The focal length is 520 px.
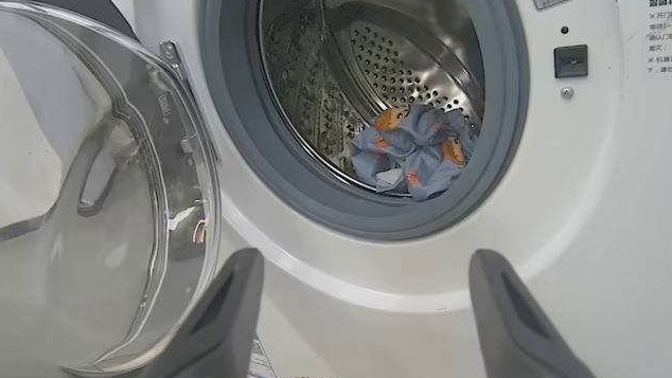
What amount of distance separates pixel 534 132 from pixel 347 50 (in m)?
0.402

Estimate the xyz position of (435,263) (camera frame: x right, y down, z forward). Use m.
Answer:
(0.094, 0.069, 0.485)

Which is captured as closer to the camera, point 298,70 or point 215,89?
point 215,89

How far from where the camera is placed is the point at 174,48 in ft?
1.694

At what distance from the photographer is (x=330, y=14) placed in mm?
708

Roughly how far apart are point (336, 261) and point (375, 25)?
330 mm

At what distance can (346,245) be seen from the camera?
0.536 m

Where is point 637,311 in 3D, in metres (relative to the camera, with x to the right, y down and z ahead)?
(0.222, 0.090, 0.371)

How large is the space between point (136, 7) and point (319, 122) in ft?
0.737

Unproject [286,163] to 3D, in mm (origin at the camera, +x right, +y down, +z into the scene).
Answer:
(-51, -28, 550)

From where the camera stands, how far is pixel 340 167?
1.956 feet

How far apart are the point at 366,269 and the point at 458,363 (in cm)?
12.8

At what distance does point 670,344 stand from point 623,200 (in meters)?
0.123

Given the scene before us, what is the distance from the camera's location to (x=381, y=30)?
68.6 cm

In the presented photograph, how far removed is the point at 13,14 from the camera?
0.343 meters

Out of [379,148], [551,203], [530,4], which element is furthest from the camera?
[379,148]

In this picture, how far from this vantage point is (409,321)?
509 mm

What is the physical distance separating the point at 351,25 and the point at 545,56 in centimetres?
40.1

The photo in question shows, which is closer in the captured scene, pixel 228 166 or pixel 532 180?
pixel 532 180

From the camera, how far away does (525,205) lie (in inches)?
15.87

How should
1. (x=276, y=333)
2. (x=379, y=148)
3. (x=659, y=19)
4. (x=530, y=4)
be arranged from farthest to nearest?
(x=276, y=333), (x=379, y=148), (x=530, y=4), (x=659, y=19)

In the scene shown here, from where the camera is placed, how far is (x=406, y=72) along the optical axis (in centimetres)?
70.4

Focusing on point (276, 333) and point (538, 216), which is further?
point (276, 333)
